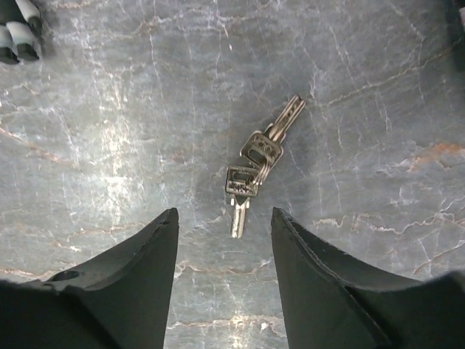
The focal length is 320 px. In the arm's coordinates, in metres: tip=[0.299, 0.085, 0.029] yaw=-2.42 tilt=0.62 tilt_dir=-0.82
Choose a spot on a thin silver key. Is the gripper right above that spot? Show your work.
Thin silver key: pixel (240, 202)
Going straight down, the gripper lands at: (226, 198)
Offset right in the picture ~ 0.008 m
Offset up in the picture ~ -0.003 m
Picture right, in the arm's axes = (cos(yaw), sin(yaw)) = (cos(-2.42), sin(-2.42)) = (-0.751, -0.661)
Picture up, in the arm's axes = (-sin(yaw), cos(yaw)) = (0.661, -0.751)
Move = offset right * picture right + offset up * picture up = 0.008 * (-0.751, -0.661) + (-0.003) * (0.661, -0.751) = (-0.008, -0.003) m
Target = tip + move = (0.299, 0.085) + (-0.008, -0.003) = (0.291, 0.082) m
Length of the move = sqrt((-0.008)**2 + (-0.003)**2) = 0.009 m
Lined up (within 0.02 m)? 0.009 < 0.02, so yes
